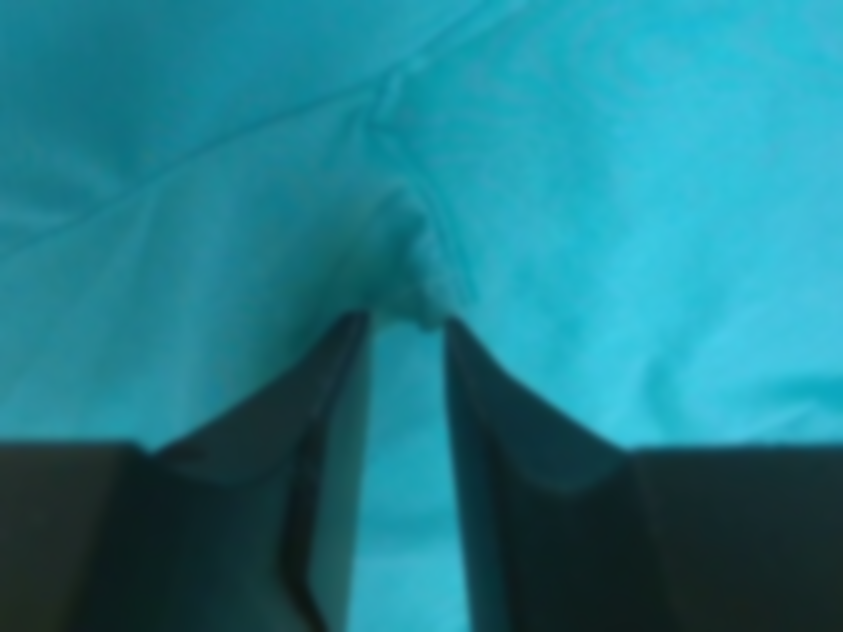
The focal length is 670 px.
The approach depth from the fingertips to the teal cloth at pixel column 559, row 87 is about 3 cm.
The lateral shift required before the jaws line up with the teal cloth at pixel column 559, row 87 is 3 cm to the right.
